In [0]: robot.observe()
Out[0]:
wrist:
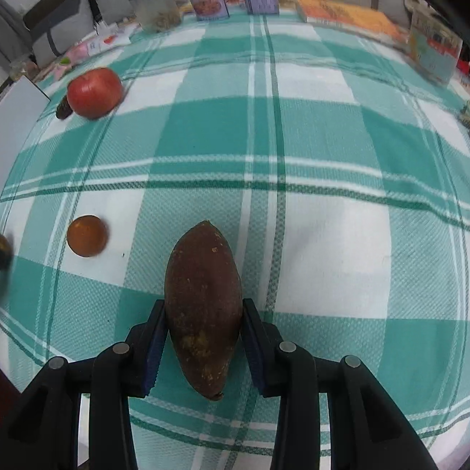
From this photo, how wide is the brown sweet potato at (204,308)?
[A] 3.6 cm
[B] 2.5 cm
[A]
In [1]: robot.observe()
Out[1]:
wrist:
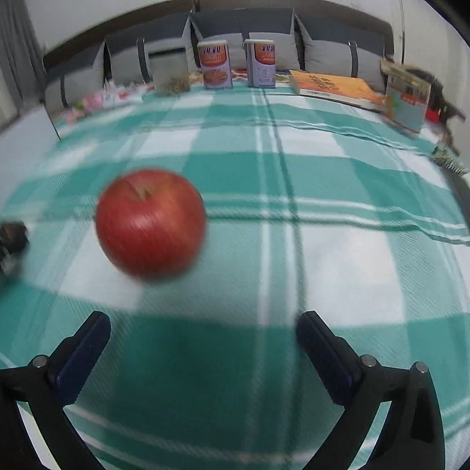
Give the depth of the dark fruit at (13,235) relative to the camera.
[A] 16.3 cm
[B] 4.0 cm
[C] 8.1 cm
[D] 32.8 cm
[A]
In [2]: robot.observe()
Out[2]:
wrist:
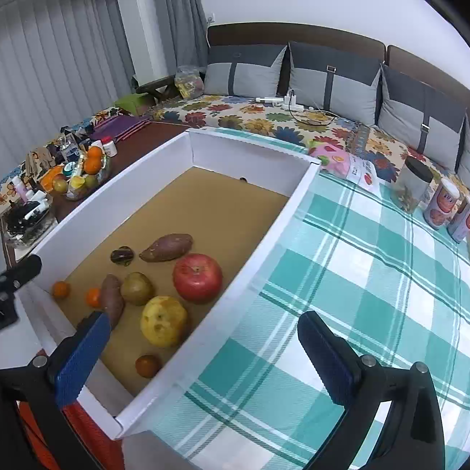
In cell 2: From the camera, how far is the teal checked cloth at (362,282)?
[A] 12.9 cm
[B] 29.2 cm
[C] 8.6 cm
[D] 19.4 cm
[B]
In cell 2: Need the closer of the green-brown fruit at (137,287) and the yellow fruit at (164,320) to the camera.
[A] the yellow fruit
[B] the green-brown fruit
[A]
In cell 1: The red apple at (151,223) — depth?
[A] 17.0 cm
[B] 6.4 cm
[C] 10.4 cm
[C]
